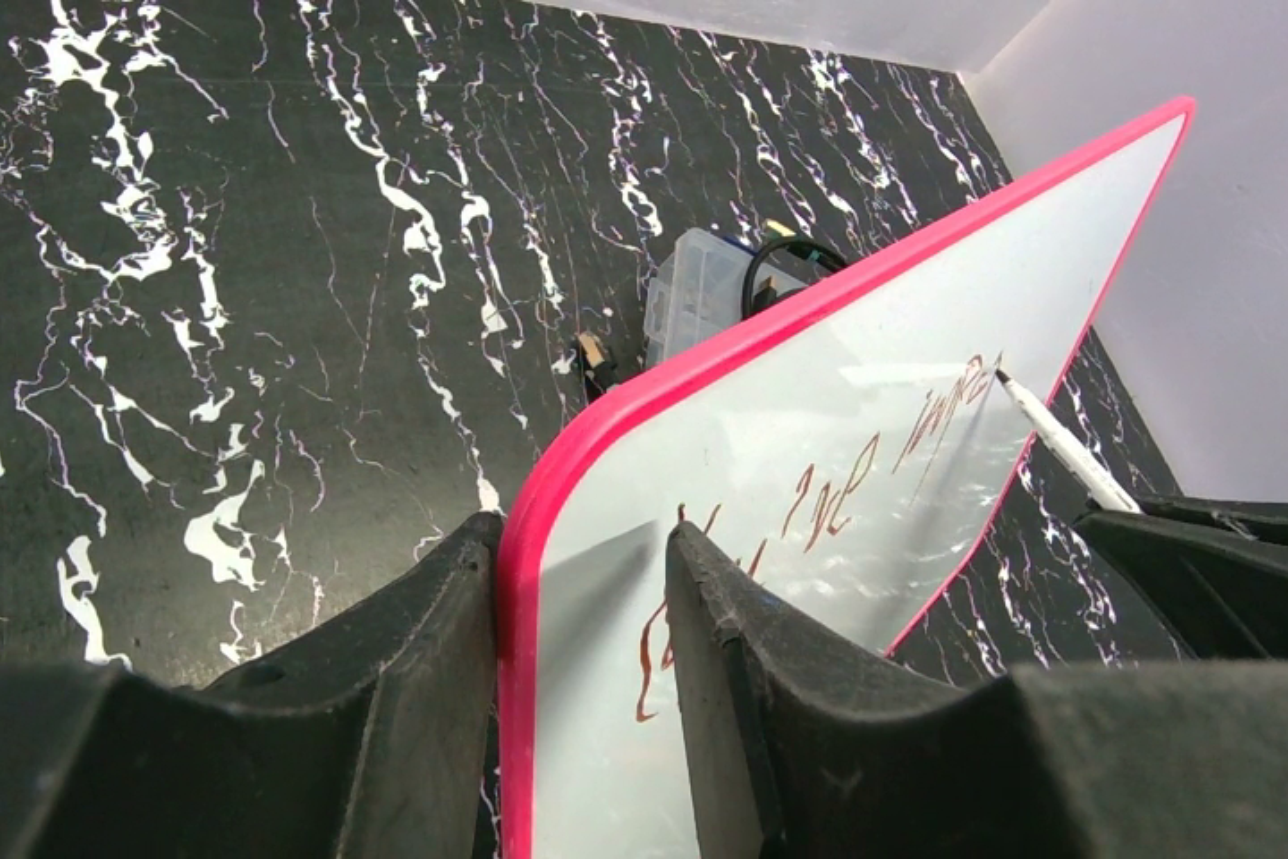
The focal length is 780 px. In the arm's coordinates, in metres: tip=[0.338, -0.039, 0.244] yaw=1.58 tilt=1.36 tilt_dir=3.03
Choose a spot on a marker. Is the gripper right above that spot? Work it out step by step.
Marker: at (1074, 455)
Where the gripper would land: (581, 529)
Gap right in the image: about 0.241 m
Gap up in the image: about 0.081 m
Image right, in the arm's axes = (cos(yaw), sin(yaw)) = (cos(1.58), sin(1.58)) = (-0.009, 1.000)
Image up, in the arm's axes = (-sin(yaw), cos(yaw)) = (-1.000, -0.009)
Move = gap right * image right + gap up * image up = 0.241 * (-0.009, 1.000) + 0.081 * (-1.000, -0.009) = (-0.083, 0.240) m
Target = tip + move = (0.338, -0.039) + (-0.083, 0.240) = (0.255, 0.201) m
Distance to move = sqrt((-0.083)^2 + 0.240^2) = 0.254 m
Lined up (within 0.02 m)? 0.254 >= 0.02, so no
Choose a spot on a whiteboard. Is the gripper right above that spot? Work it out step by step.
Whiteboard: at (827, 433)
Where the gripper would land: (581, 529)
Gap right in the image: about 0.069 m
Gap up in the image: about 0.036 m
Image right, in the arm's axes = (cos(yaw), sin(yaw)) = (cos(1.58), sin(1.58)) = (-0.009, 1.000)
Image up, in the arm's axes = (-sin(yaw), cos(yaw)) = (-1.000, -0.009)
Move = gap right * image right + gap up * image up = 0.069 * (-0.009, 1.000) + 0.036 * (-1.000, -0.009) = (-0.037, 0.069) m
Target = tip + move = (0.338, -0.039) + (-0.037, 0.069) = (0.301, 0.030) m
Distance to move = sqrt((-0.037)^2 + 0.069^2) = 0.078 m
Lined up (within 0.02 m)? 0.078 >= 0.02, so no
